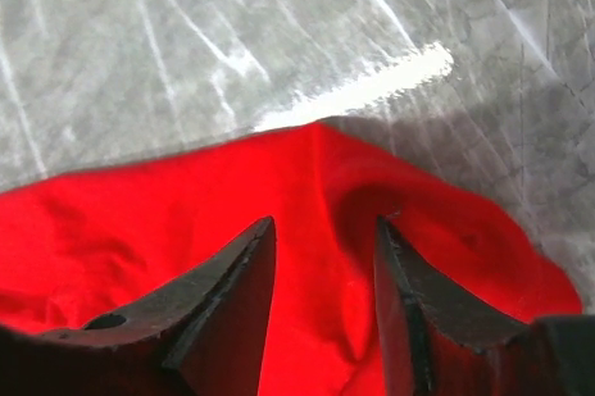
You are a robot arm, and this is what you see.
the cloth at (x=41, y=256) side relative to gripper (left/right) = left
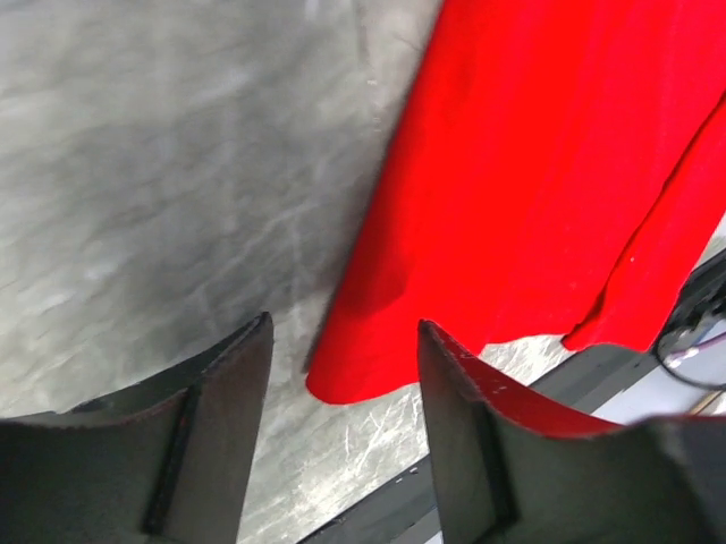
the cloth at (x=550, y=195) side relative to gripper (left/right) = right
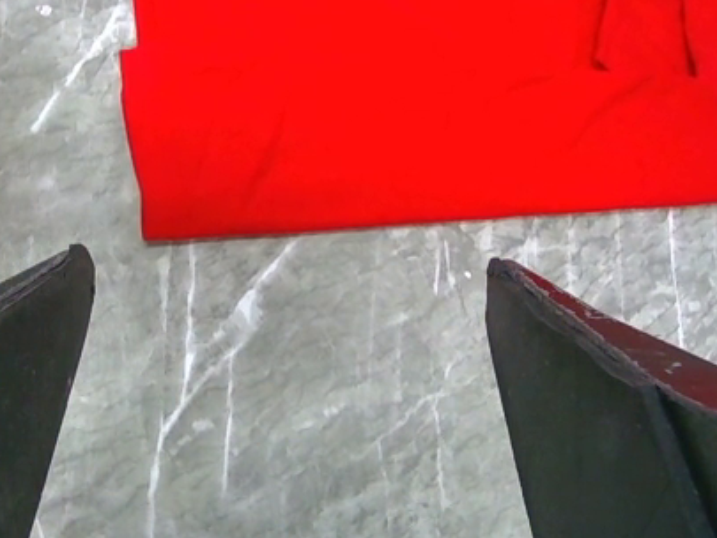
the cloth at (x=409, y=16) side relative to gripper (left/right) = right
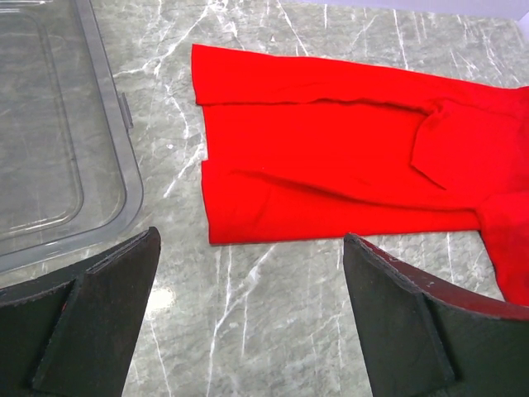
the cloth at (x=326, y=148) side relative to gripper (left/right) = right
